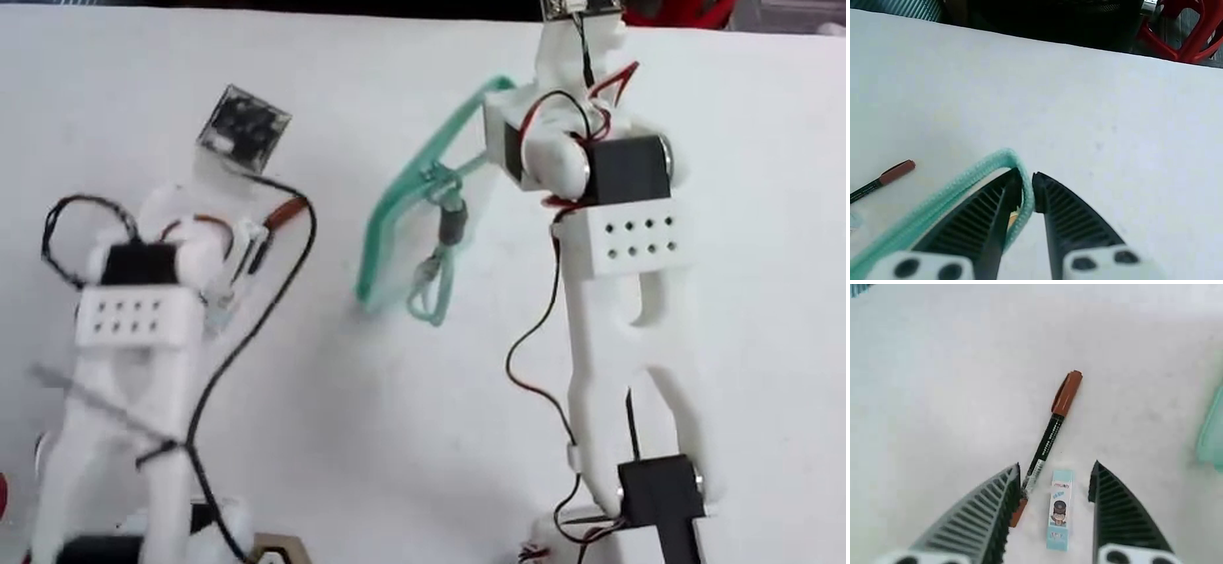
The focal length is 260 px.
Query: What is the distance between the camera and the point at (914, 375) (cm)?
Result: around 24.8 cm
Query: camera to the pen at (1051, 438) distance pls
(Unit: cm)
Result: around 21.0 cm
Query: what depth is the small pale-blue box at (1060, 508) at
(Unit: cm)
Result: around 20.3 cm
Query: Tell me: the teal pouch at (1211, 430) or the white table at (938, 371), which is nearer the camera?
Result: the teal pouch
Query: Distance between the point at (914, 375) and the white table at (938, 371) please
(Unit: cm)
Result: around 2.5 cm
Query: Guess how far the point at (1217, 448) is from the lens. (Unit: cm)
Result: around 18.4 cm
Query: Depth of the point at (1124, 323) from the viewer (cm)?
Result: around 20.8 cm
